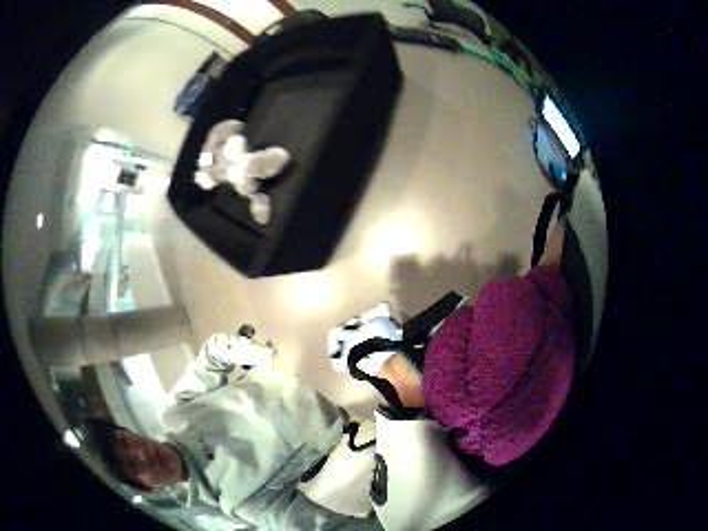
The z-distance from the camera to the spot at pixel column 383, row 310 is 19.2 cm.
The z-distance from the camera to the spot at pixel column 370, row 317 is 19.7 cm.
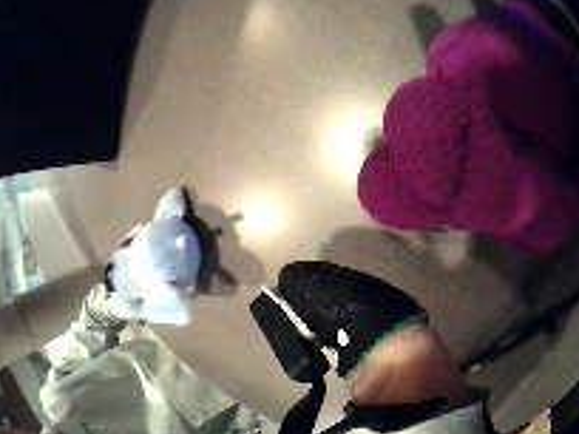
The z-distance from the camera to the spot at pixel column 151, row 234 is 10.4 cm.
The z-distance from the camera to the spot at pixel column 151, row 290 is 10.1 cm.
